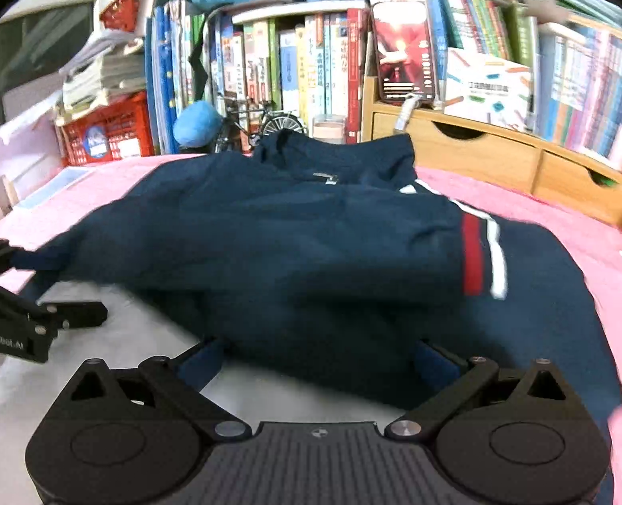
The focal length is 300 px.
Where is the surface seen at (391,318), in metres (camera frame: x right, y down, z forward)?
(0.044, 0.036, 0.157)

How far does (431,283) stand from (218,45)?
0.454 metres

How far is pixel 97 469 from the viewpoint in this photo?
1.32 inches

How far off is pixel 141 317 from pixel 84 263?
9.3 centimetres

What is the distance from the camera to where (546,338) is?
5.10 inches

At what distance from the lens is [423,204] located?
230mm

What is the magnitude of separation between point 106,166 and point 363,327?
586mm

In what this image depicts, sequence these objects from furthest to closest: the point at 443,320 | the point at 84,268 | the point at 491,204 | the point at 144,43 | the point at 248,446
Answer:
the point at 144,43 > the point at 491,204 > the point at 84,268 > the point at 443,320 > the point at 248,446

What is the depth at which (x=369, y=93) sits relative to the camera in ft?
1.155

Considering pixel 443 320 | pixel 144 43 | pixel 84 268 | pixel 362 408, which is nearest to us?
pixel 362 408

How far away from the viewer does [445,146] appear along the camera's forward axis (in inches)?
13.50

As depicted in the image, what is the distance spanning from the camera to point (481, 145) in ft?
1.071

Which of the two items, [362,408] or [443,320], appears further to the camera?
[443,320]

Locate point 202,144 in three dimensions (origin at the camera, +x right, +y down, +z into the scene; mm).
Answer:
(-171, -171, 433)

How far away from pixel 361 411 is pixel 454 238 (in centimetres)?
13.8

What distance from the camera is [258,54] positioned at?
0.379 meters

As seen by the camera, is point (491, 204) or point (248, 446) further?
point (491, 204)

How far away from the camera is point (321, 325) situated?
15.2 centimetres

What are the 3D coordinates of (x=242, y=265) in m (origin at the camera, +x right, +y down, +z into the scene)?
(-0.042, 0.008, 0.181)

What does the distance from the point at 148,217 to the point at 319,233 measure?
5.51 inches

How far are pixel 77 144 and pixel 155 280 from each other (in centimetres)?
60.9

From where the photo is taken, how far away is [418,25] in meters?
0.310

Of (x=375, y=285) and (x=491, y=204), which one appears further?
(x=491, y=204)
